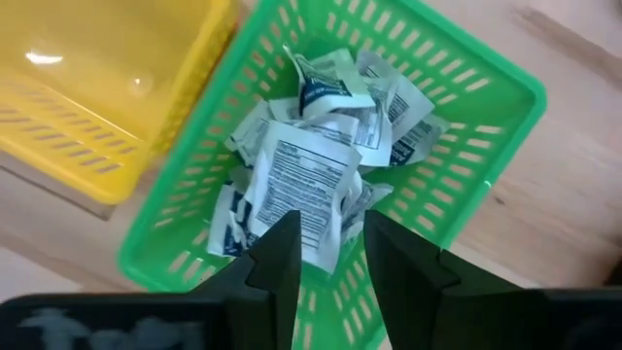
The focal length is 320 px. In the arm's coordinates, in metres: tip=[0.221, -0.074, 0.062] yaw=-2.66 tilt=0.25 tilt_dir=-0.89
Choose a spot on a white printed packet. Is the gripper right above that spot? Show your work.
White printed packet: pixel (305, 165)
Spot straight below the gripper: (337, 209)
Error right in the picture ≈ -0.014 m
Error up in the picture ≈ 0.019 m
Picture right, in the arm's axes = (cos(yaw), sin(yaw)) = (cos(-2.66), sin(-2.66)) = (-0.886, -0.463)
Picture up, in the arm's axes = (-sin(yaw), cos(yaw)) = (0.463, -0.886)
Move = error right × picture right + error up × picture up = -0.014 × (-0.886, -0.463) + 0.019 × (0.463, -0.886) = (0.021, -0.010) m
New position = tip + move = (0.221, -0.074) + (0.021, -0.010) = (0.242, -0.084) m
Distance to move = √(0.021² + (-0.010)²) = 0.023 m
Lined up (within 0.02 m)? 0.023 ≥ 0.02, so no
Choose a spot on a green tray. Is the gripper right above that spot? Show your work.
Green tray: pixel (489, 97)
Spot straight below the gripper: (337, 209)
Error right in the picture ≈ 0.066 m
Error up in the picture ≈ 0.049 m
Picture right, in the arm's axes = (cos(yaw), sin(yaw)) = (cos(-2.66), sin(-2.66)) = (-0.886, -0.463)
Picture up, in the arm's axes = (-sin(yaw), cos(yaw)) = (0.463, -0.886)
Move = error right × picture right + error up × picture up = 0.066 × (-0.886, -0.463) + 0.049 × (0.463, -0.886) = (-0.036, -0.074) m
New position = tip + move = (0.221, -0.074) + (-0.036, -0.074) = (0.185, -0.148) m
Distance to move = √((-0.036)² + (-0.074)²) = 0.082 m
Lined up (within 0.02 m)? 0.082 ≥ 0.02, so no
